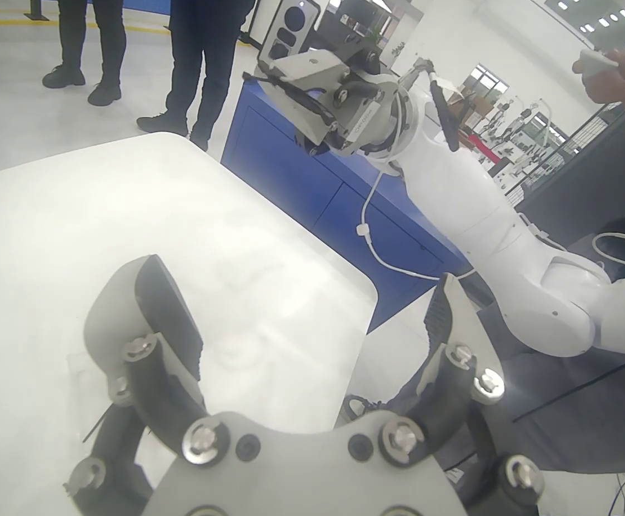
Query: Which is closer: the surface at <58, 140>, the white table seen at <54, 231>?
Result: white table seen at <54, 231>
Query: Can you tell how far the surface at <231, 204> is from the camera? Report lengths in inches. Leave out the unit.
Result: 21.3
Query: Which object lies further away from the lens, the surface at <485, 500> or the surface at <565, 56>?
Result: surface at <565, 56>
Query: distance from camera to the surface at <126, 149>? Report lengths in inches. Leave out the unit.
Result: 19.4
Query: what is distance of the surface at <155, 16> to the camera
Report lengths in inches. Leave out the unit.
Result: 111.2
